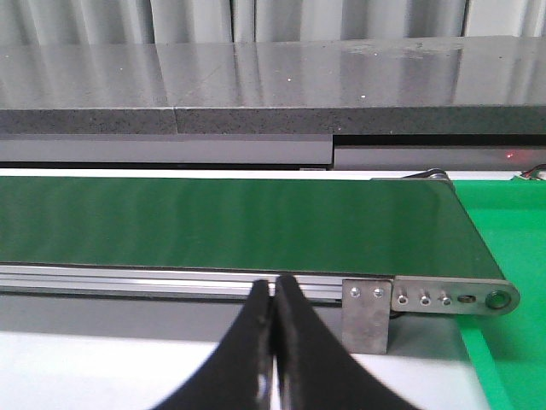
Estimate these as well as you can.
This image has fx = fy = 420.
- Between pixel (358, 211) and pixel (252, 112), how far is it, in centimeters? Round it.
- Approximately 26 centimeters.
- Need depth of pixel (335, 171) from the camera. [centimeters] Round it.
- I'd estimate 61 centimeters.
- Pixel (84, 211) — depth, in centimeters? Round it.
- Depth: 39 centimeters.
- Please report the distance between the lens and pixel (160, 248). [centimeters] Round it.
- 33 centimeters from the camera.
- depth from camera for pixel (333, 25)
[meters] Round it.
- It's about 1.13 meters away.
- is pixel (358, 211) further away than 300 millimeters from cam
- yes
